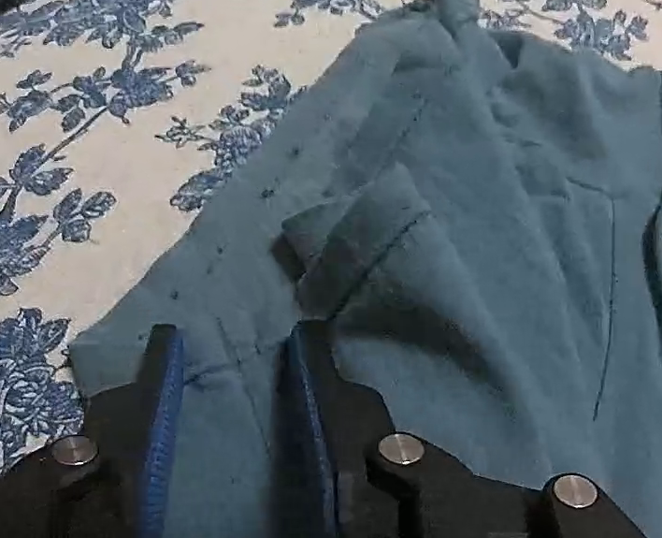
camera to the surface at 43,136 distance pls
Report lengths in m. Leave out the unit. 0.163
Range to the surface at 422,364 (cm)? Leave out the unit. 11.4
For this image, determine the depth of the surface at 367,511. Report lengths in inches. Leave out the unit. 2.9
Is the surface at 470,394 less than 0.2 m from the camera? Yes
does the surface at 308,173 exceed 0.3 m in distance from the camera No
